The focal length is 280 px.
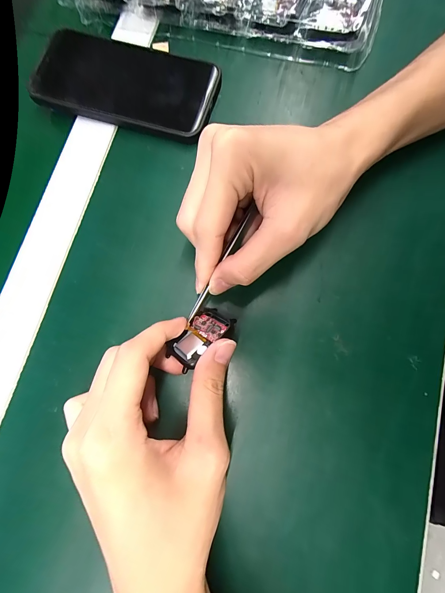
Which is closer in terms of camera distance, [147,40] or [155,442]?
[155,442]

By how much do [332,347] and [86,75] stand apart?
31.3 centimetres

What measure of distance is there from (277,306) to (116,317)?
0.12 metres

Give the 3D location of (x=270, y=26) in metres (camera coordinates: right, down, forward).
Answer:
(0.042, -0.239, 0.244)

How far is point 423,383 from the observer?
0.20 metres

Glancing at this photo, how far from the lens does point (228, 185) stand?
0.15 metres

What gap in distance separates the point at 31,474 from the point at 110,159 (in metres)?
0.26

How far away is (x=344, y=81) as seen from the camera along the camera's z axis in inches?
10.07

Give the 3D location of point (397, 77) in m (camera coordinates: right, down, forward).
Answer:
(0.120, -0.150, 0.189)

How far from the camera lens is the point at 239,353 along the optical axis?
0.21 meters

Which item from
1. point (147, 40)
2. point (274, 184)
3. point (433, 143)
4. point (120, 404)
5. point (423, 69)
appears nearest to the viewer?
point (120, 404)

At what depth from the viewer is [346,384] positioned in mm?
196

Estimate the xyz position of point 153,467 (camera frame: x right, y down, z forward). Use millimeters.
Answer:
(-34, 84, 135)

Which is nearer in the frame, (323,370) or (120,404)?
(120,404)

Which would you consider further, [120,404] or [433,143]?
[433,143]

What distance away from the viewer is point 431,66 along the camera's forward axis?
0.18 meters

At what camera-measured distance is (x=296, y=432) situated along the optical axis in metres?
0.19

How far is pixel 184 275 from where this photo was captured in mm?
219

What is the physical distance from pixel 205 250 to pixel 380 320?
138 mm

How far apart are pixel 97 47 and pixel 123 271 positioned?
0.706ft

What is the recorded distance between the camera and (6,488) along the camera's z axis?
0.20 meters

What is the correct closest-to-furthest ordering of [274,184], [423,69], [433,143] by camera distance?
[274,184] → [423,69] → [433,143]

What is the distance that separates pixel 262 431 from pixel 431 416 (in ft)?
0.39
